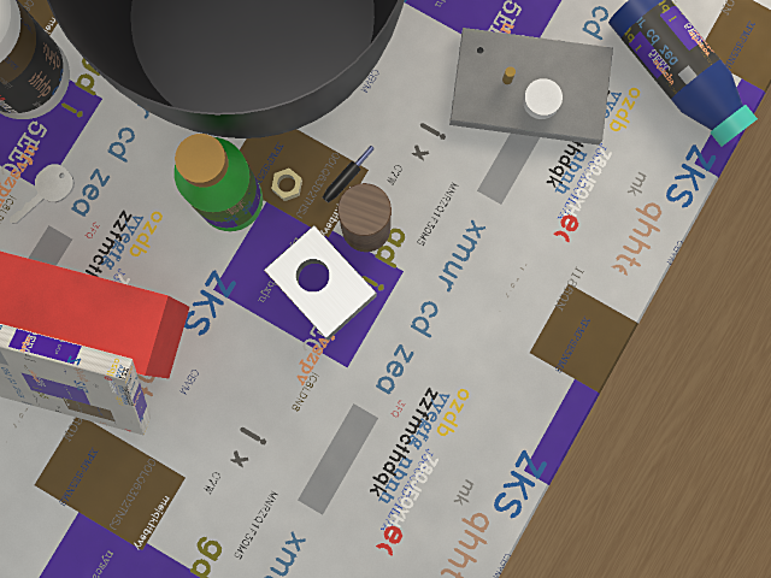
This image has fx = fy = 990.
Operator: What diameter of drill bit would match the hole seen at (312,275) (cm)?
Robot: about 2.3 centimetres
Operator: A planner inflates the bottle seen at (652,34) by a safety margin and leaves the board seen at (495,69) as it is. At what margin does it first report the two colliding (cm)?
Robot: about 0.8 centimetres
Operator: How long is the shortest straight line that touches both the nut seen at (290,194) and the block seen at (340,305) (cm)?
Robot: about 2.8 centimetres
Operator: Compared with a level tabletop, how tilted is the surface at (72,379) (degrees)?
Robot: about 68°
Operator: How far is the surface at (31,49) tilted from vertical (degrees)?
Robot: about 0°
